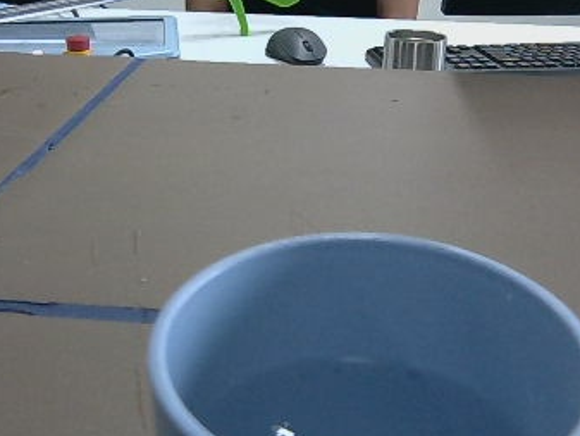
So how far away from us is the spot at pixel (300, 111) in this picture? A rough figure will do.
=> Looks like 0.58 meters.
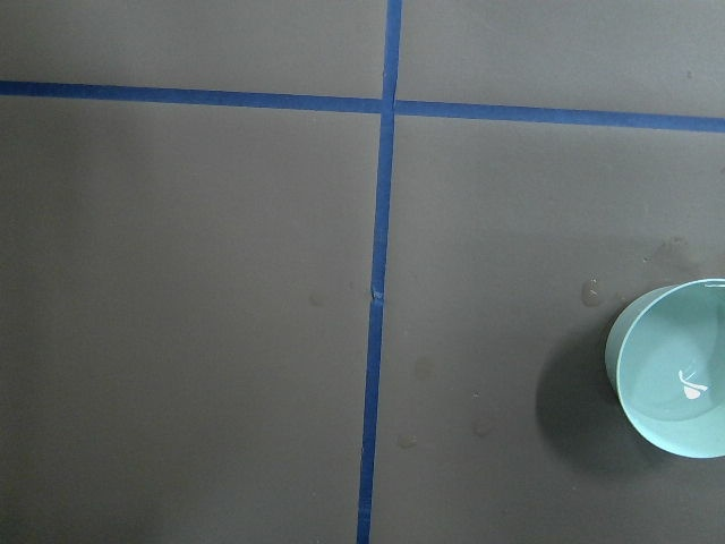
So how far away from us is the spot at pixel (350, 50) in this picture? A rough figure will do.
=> Looks like 0.36 meters.
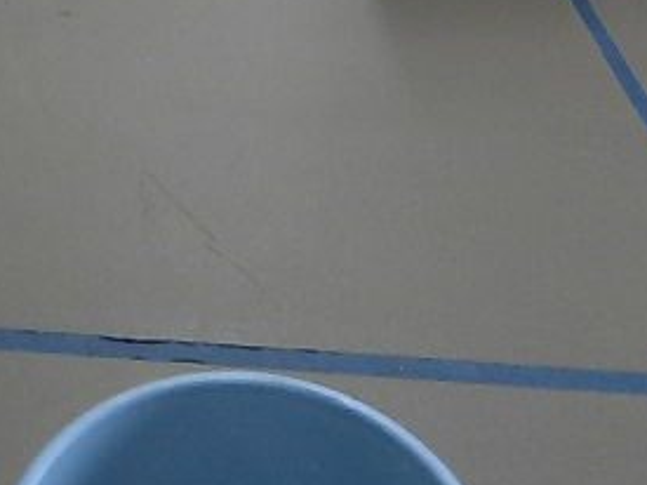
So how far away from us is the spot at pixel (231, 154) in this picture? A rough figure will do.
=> Looks like 0.47 meters.
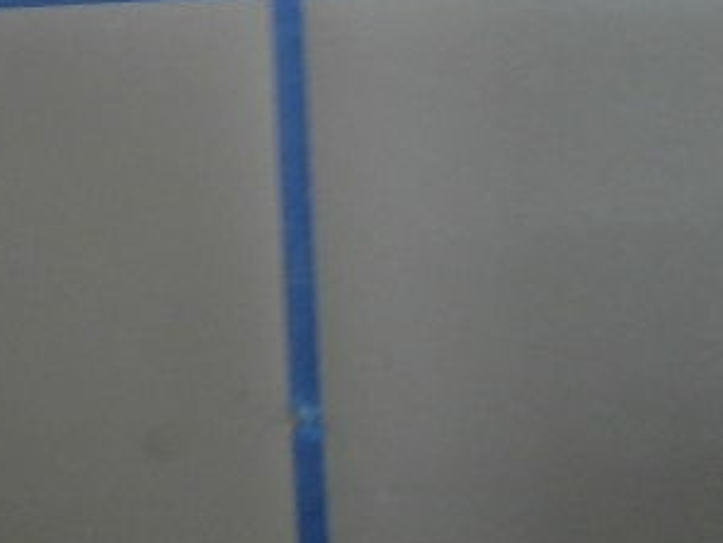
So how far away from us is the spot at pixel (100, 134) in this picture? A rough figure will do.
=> Looks like 0.33 meters.
